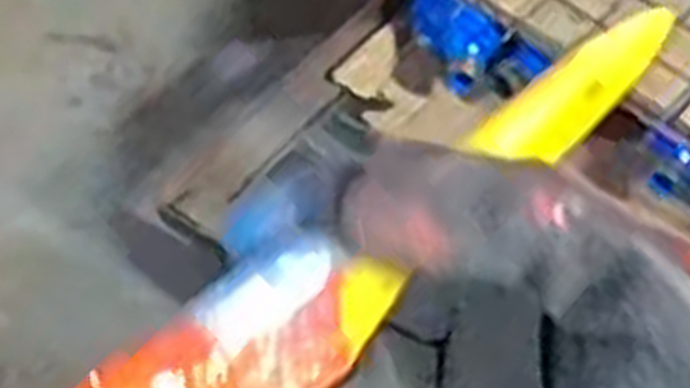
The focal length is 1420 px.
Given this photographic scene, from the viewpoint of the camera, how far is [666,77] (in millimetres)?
804

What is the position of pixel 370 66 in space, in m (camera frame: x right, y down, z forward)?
(0.017, -0.082, 0.921)

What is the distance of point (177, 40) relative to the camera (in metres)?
1.11

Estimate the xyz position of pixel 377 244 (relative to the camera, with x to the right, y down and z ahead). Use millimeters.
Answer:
(6, 9, 264)

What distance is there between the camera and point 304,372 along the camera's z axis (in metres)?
0.27

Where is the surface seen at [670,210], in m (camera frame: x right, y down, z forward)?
(0.198, 0.010, 0.860)

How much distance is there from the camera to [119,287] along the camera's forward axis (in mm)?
947

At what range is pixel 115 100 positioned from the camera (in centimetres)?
107.0

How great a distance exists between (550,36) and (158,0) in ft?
1.32

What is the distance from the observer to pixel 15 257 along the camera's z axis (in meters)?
0.97

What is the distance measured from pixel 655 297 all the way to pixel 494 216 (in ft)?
0.11

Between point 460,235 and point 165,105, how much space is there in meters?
0.84

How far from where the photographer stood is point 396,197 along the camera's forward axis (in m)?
0.26

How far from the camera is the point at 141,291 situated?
947 millimetres

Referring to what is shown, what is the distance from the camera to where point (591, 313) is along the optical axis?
0.867 feet
